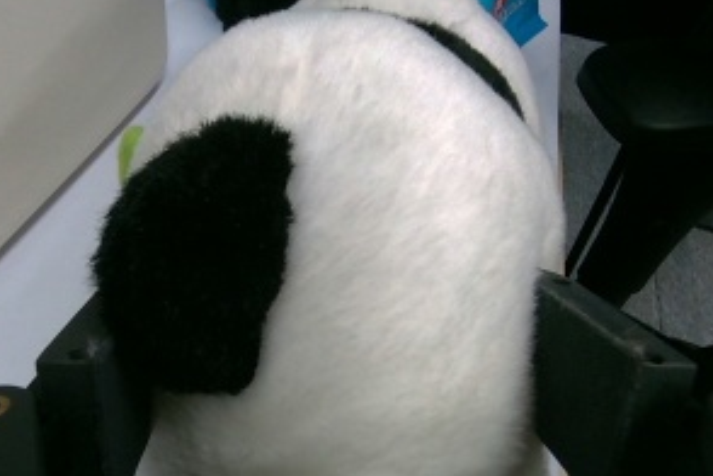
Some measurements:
Query: To touch the black ear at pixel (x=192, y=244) and then the plush toy, should the gripper travel to the right or left?
Result: Right
Query: Which way do you tap the plush toy, right or left in this view, to close the gap between it and the black ear?
Result: Left
